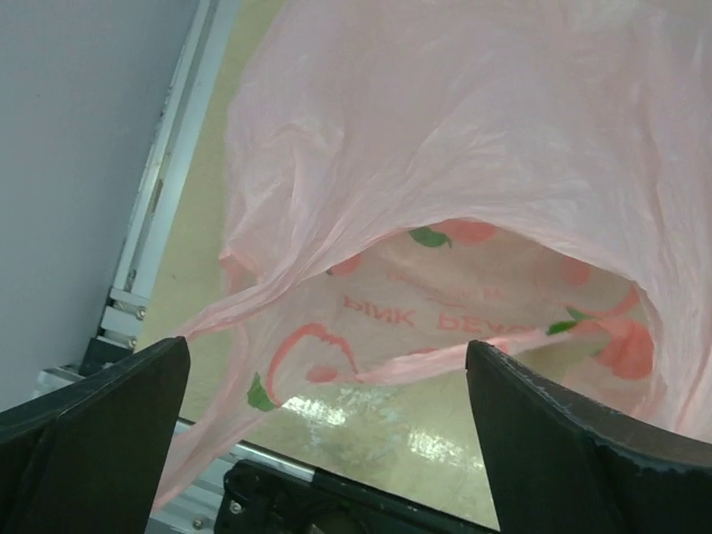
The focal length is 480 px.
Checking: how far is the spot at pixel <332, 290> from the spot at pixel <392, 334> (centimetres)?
They're about 6.3 centimetres apart.
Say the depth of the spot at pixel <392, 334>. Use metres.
It's 0.401 metres away.
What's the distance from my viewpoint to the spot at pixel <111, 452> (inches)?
3.9 inches or so.
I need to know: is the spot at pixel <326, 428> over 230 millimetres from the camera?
yes
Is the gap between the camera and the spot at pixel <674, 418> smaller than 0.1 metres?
no
